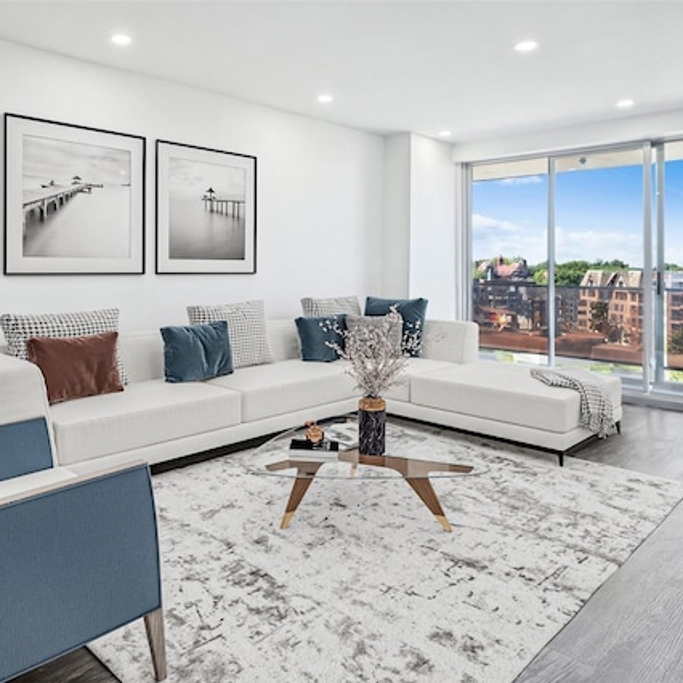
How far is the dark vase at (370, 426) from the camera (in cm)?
293.6
